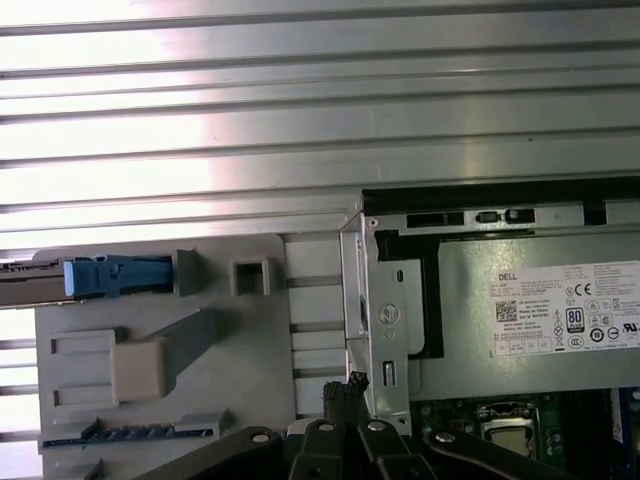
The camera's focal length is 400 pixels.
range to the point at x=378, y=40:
35.5 cm
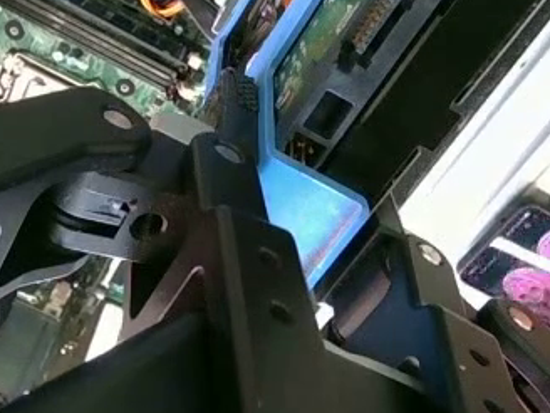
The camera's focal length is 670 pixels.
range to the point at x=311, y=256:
13.6 cm
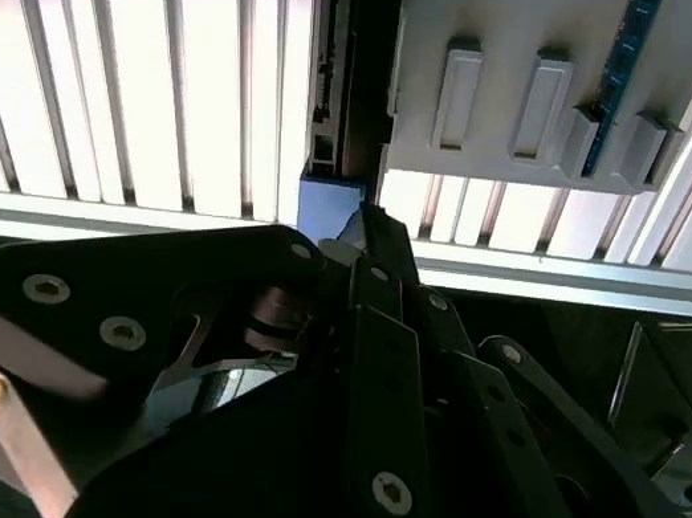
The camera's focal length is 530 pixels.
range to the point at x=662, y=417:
139.4 cm
